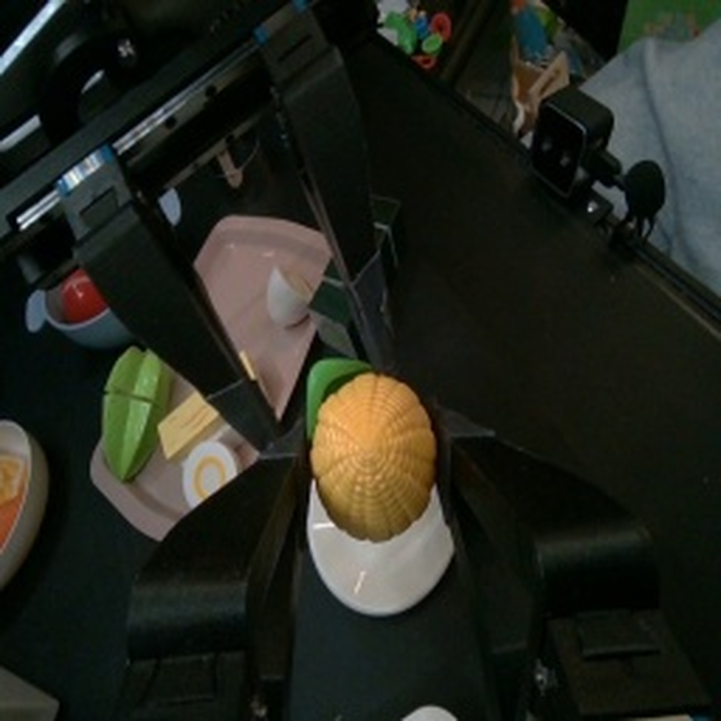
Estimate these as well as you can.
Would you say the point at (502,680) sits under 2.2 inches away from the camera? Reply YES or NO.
NO
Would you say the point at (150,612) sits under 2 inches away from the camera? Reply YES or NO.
NO
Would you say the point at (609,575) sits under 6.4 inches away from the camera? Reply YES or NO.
YES
